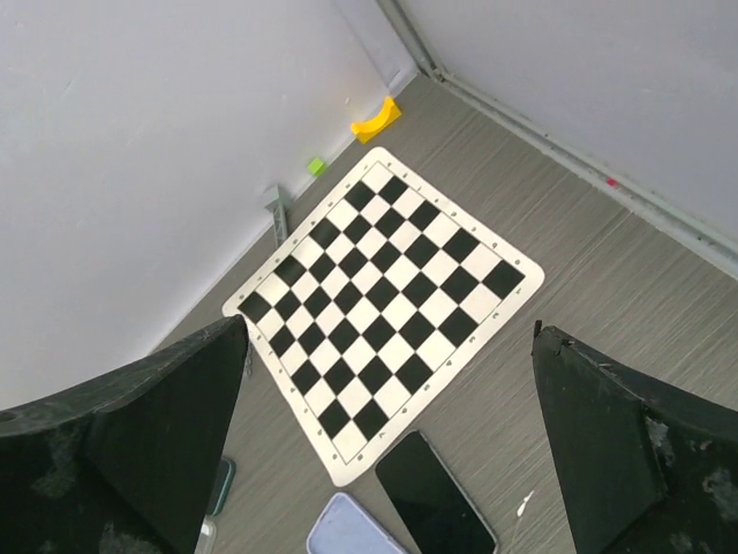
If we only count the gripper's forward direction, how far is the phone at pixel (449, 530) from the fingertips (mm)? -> 37 millimetres
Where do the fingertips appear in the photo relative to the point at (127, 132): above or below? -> below
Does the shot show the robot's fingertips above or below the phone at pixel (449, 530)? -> above
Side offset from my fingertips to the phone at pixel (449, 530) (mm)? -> 55 millimetres right
